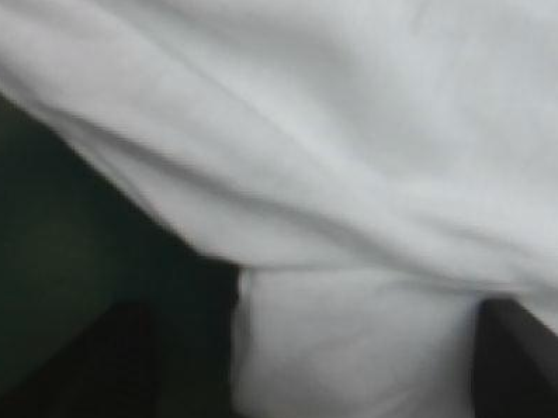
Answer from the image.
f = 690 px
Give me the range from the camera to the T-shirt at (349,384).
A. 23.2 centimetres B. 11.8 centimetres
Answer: B.
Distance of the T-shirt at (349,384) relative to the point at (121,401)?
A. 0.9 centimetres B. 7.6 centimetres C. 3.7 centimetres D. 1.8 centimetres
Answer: C.
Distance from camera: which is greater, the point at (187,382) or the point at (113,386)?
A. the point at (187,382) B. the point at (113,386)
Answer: A.
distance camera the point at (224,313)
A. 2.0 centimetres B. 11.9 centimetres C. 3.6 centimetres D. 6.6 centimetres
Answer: B.
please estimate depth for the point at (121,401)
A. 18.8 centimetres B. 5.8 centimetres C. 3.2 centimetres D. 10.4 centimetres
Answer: D.
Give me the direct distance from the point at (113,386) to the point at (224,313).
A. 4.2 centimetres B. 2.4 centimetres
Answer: B.
